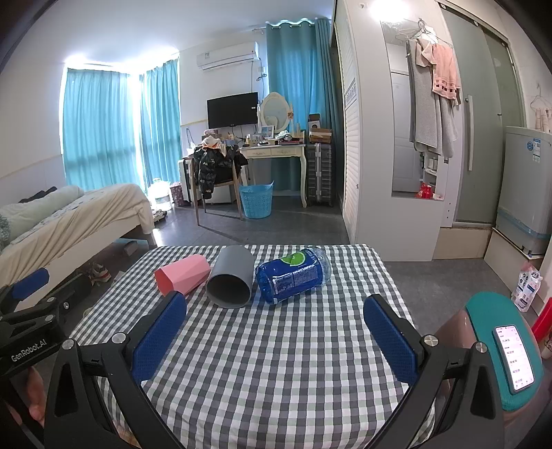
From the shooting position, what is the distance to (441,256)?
47.19 inches

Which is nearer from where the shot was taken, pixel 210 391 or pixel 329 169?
pixel 210 391

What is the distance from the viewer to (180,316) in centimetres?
9.6

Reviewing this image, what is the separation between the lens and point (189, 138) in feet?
9.122

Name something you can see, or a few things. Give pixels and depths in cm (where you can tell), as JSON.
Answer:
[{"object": "phone", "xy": [514, 359]}, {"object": "pink cup", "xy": [183, 274], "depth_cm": 33.0}]

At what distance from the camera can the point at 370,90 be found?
87.8 centimetres

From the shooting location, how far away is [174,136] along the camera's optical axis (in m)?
2.892

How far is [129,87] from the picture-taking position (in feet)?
7.573

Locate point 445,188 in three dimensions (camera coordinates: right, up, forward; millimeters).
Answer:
(1073, 276, 1017)

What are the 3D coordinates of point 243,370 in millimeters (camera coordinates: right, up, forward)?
(-40, -168, 219)

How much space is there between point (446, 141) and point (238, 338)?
133.0 centimetres

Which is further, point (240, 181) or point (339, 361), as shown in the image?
point (240, 181)

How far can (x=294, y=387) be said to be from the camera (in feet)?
0.641

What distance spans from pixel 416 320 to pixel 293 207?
5.955 ft

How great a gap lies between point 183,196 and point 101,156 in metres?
1.532

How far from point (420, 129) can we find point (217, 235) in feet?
5.666

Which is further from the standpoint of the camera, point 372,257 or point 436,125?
point 436,125

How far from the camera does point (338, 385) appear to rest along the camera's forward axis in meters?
0.190
